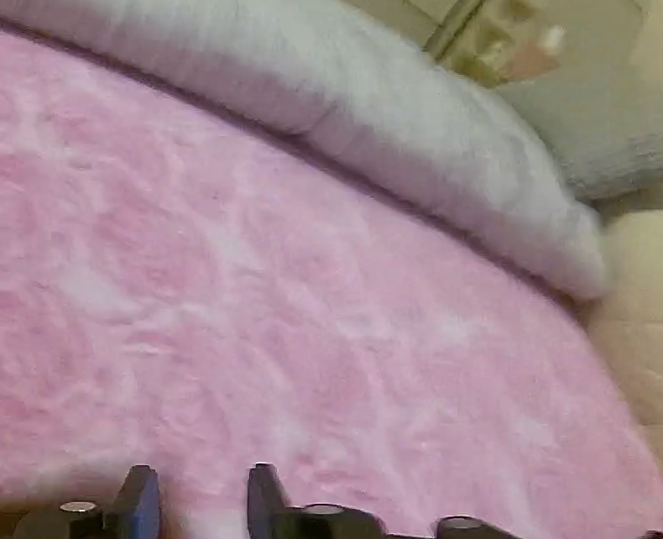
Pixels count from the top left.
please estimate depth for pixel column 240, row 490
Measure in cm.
30.0 centimeters

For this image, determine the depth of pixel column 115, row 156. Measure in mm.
492 millimeters

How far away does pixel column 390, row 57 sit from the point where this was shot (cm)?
87.9 centimeters

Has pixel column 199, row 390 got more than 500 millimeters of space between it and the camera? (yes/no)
no

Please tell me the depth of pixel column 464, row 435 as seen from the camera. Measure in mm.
482 millimeters

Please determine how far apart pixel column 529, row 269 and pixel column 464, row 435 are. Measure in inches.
19.8 inches

